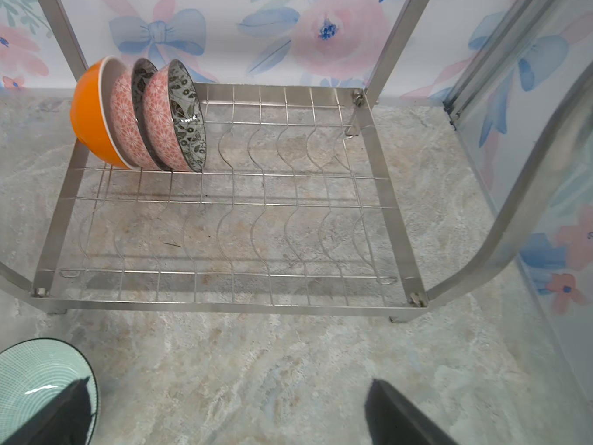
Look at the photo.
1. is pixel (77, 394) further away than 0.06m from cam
yep
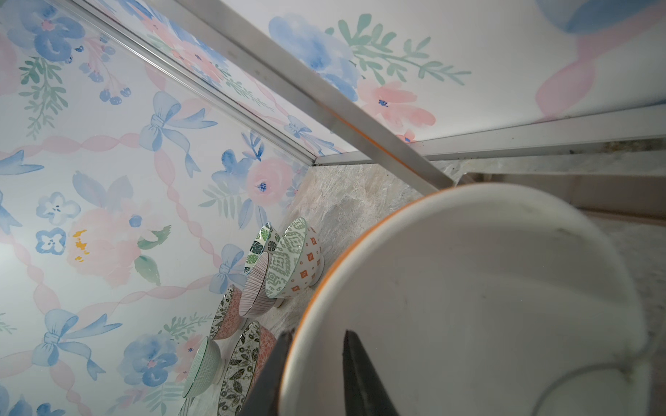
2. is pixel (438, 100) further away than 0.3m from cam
nope
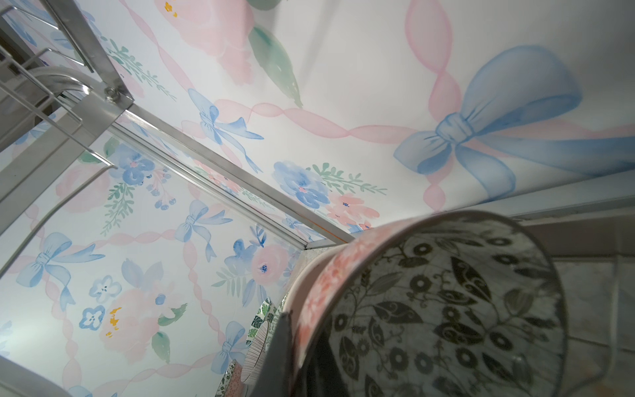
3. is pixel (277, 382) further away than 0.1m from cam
nope
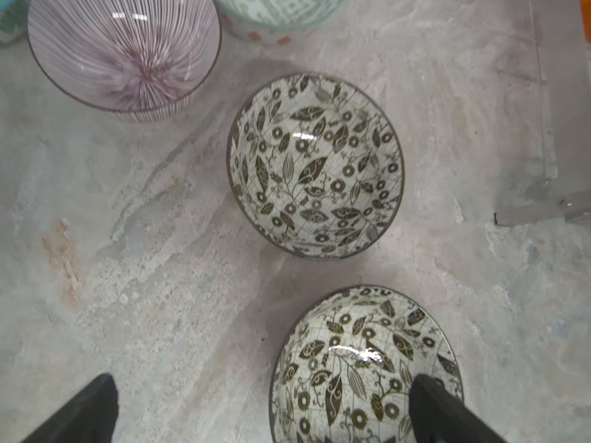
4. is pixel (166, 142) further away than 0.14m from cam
yep
